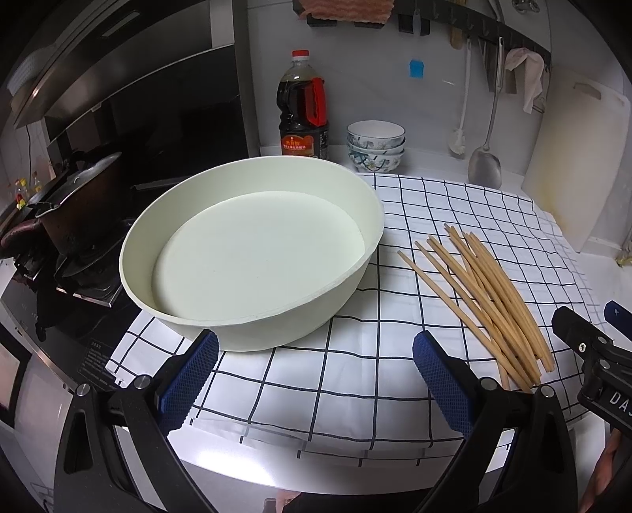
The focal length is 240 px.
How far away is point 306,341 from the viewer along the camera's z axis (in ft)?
0.69

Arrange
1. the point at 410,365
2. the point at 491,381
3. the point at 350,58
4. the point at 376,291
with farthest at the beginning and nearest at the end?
the point at 350,58 → the point at 376,291 → the point at 410,365 → the point at 491,381

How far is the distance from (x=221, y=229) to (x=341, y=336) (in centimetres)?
20.6

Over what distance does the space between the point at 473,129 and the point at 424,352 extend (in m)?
0.58

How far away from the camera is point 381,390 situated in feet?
0.57

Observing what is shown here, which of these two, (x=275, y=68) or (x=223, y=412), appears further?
(x=275, y=68)

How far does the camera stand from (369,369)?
0.623 ft

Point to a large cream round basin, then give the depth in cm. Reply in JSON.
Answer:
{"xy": [253, 253], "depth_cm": 26.7}

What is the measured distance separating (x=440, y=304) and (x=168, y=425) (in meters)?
0.26

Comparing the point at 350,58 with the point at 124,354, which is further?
the point at 350,58

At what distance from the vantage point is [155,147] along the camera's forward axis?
17.62 inches

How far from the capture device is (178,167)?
487mm

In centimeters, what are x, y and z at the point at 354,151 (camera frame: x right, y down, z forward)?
(7.2, -21.4, 42.1)

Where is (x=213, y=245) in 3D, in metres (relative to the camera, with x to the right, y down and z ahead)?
(-0.127, -0.023, 0.281)

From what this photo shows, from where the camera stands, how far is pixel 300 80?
339mm

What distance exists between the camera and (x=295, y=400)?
6.60 inches

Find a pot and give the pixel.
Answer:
(75, 205)

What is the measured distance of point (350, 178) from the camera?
286mm

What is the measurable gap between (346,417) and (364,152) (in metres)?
0.41
